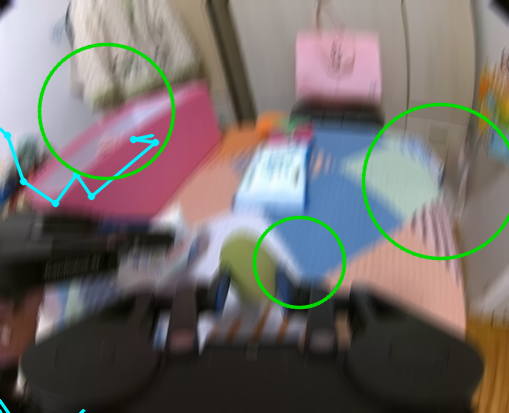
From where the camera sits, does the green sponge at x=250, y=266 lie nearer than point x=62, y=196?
yes

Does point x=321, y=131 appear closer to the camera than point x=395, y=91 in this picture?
yes

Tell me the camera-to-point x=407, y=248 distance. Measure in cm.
18.0 cm

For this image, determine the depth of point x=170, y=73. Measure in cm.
89.3 cm

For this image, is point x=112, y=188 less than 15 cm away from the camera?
no

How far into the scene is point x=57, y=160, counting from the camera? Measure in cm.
29.5 cm

